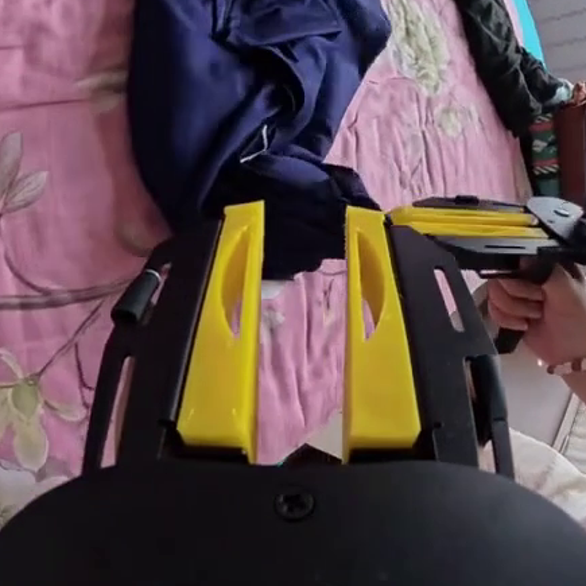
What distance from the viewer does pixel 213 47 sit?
245 mm

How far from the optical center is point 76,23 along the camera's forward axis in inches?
8.08

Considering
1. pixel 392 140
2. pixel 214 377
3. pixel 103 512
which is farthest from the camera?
pixel 392 140

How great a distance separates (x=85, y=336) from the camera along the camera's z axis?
0.242m

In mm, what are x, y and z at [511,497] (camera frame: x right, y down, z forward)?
(34, 36, 53)

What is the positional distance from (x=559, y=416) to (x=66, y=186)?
177.6 centimetres

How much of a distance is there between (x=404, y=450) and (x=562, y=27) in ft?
7.342

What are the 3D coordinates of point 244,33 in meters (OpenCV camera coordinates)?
(-0.044, -0.214, 0.265)

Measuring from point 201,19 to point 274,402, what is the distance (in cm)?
34.8

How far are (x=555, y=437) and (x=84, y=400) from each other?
5.321 feet

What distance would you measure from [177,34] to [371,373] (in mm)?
268

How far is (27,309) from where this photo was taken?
213 millimetres

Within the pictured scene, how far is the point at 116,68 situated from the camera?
233 millimetres

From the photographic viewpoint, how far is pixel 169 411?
0.232 ft

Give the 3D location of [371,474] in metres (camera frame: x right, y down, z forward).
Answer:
(0.012, 0.029, 0.057)

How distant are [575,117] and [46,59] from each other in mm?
1099

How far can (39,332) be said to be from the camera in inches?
8.65

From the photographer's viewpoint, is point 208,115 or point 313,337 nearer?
point 208,115

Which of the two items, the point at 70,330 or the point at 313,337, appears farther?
the point at 313,337

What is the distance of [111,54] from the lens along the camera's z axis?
0.228 m

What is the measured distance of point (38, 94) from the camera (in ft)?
0.670

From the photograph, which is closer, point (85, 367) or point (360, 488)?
point (360, 488)

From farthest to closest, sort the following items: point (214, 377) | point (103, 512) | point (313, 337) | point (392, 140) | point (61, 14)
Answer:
point (392, 140)
point (313, 337)
point (61, 14)
point (214, 377)
point (103, 512)
